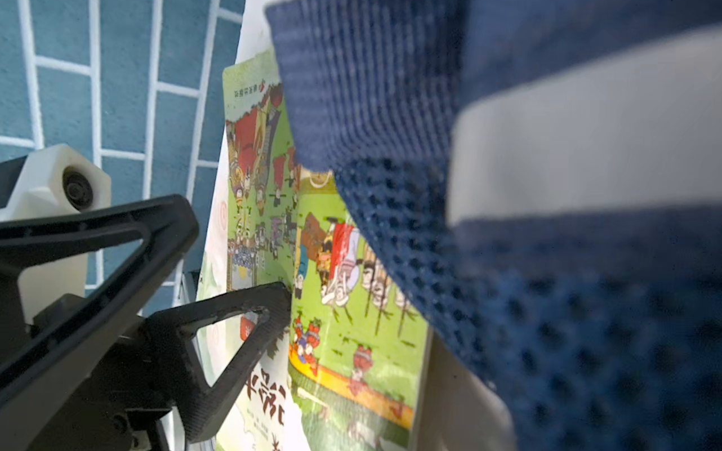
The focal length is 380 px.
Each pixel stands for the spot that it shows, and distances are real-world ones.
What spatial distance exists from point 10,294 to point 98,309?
1.16 inches

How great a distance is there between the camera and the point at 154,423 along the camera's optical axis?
0.463 ft

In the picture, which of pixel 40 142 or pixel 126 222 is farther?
pixel 40 142

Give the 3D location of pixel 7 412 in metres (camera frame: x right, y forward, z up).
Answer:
(-0.080, 0.074, -0.039)

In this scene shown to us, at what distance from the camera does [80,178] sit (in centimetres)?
15.8

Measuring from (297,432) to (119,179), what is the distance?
0.316 m

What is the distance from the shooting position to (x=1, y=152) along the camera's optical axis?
0.289 m

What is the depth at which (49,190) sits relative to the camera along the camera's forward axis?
140 millimetres

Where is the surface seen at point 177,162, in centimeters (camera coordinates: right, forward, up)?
(-17.9, 36.1, 5.5)

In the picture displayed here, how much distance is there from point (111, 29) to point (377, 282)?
11.93 inches

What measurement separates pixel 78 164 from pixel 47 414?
11.2 centimetres

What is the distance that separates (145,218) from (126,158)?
29.1 cm

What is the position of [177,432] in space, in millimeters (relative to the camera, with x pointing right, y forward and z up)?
(-81, 151, -85)

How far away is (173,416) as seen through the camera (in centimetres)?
14.9

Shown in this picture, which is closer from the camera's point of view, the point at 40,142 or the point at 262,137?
the point at 262,137

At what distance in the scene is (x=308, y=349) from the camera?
126mm

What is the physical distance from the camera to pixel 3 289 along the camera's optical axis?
9.1cm

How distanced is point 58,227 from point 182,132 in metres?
0.276

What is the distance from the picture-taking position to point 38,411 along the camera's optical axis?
0.262 feet

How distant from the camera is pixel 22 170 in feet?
0.467

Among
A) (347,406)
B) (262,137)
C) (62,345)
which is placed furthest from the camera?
(262,137)

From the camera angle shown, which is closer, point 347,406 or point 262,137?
point 347,406

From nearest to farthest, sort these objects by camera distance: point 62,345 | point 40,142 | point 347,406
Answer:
point 62,345 → point 347,406 → point 40,142
